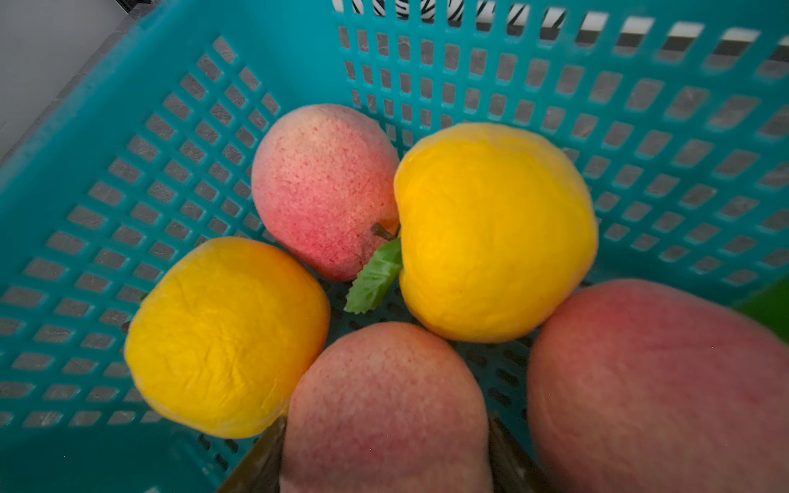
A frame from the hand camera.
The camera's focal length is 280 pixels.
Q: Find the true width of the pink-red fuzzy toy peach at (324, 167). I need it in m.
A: About 0.056 meters, judging by the image.
